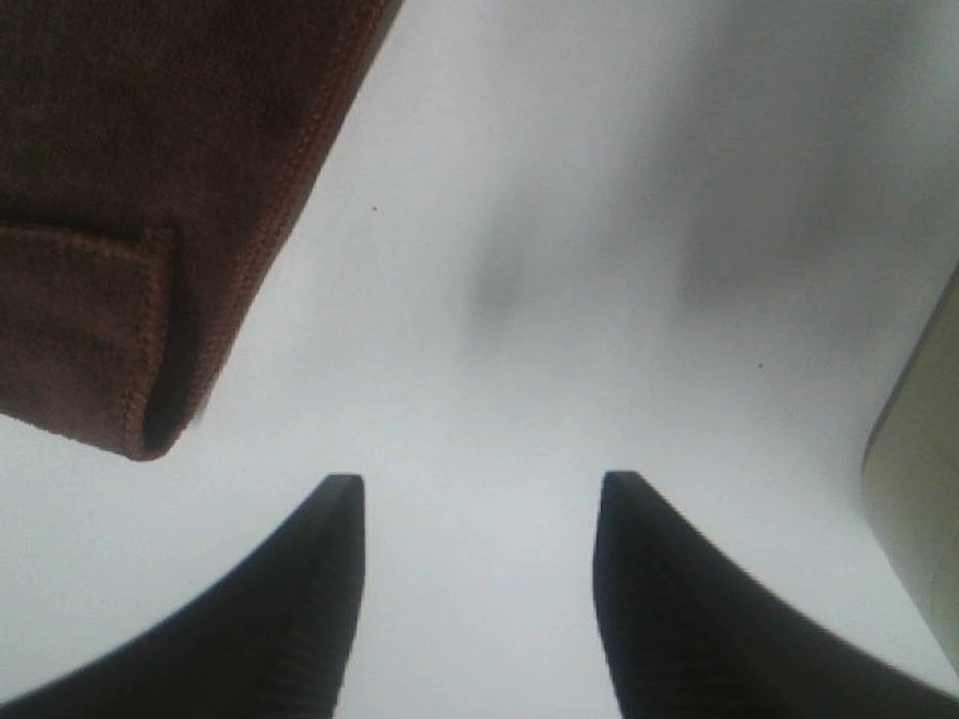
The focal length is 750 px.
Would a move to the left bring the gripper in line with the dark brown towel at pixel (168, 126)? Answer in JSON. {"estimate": true}
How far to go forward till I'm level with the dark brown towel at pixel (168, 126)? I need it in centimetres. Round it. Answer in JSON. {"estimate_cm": 6}
